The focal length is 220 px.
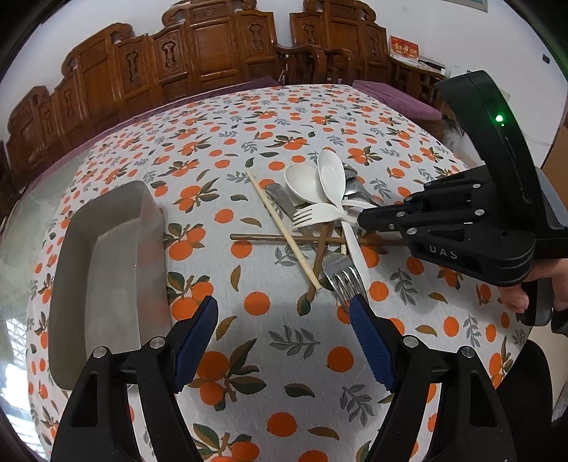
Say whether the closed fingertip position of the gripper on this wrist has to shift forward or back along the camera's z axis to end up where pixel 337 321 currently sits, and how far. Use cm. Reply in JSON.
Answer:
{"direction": "forward", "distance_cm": 3.5}

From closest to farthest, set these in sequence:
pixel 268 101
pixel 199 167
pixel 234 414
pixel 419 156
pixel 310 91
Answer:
pixel 234 414 → pixel 199 167 → pixel 419 156 → pixel 268 101 → pixel 310 91

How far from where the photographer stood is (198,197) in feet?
0.82

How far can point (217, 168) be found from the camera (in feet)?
0.93

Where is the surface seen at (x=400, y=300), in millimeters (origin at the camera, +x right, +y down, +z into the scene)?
(106, 53, 172)

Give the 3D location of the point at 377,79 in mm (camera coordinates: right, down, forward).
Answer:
(642, -1112, 1091)

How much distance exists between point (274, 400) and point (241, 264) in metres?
0.12

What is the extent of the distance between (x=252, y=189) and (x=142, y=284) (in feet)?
0.55

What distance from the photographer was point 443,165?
0.31m

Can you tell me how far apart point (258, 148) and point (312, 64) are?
0.64m

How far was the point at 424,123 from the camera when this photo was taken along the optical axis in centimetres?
81.5

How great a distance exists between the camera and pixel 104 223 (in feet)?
0.69

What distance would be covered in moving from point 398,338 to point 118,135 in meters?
0.70

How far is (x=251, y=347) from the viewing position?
0.505 feet

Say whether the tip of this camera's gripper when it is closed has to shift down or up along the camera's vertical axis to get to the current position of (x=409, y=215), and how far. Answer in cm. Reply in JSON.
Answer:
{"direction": "up", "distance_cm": 5.4}

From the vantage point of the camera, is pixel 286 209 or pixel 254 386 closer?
pixel 254 386

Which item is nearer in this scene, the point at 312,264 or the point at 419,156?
the point at 312,264

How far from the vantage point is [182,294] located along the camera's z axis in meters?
0.18

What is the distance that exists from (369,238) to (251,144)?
0.767 ft

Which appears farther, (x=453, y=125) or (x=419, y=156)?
(x=453, y=125)

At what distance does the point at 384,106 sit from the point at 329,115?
0.23 meters

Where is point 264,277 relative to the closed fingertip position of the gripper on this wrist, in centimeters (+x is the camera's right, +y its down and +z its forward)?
(-1.7, -0.4, 5.9)

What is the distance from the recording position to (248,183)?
0.26 metres

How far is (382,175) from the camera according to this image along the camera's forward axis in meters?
0.28

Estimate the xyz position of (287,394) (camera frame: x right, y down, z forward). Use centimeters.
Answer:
(0.3, 11.2, 13.2)

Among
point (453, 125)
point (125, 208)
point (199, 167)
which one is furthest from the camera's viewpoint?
point (453, 125)

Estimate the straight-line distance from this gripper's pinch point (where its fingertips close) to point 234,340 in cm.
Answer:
6.3
